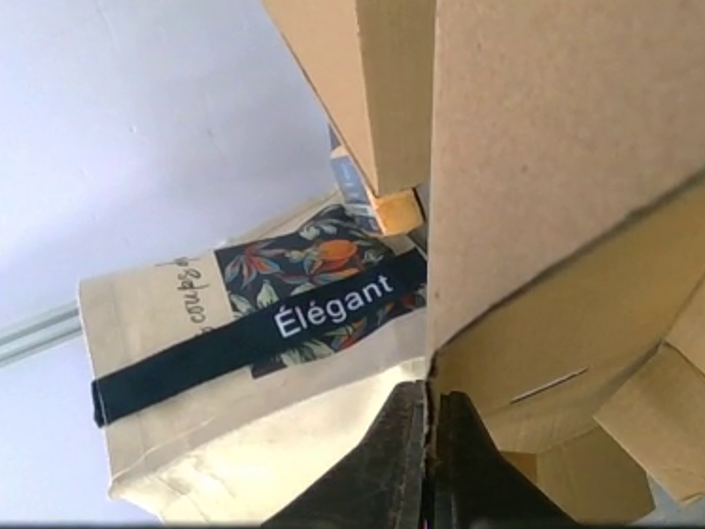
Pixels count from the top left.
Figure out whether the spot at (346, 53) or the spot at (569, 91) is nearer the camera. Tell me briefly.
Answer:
Should be the spot at (569, 91).
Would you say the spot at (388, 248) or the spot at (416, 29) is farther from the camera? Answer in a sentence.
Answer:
The spot at (388, 248) is more distant.
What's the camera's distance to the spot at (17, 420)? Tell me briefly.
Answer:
Somewhere near 85.8 cm.
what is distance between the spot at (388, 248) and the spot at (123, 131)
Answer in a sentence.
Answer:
That's roughly 27.9 cm.
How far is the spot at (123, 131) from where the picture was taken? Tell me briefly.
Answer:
70.8 cm.
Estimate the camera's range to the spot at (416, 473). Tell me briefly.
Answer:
Looks like 9.7 cm.
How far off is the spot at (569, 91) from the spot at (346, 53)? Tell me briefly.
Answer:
approx 20.6 cm
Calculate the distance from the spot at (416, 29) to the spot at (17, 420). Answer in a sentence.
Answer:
My estimate is 74.2 cm.
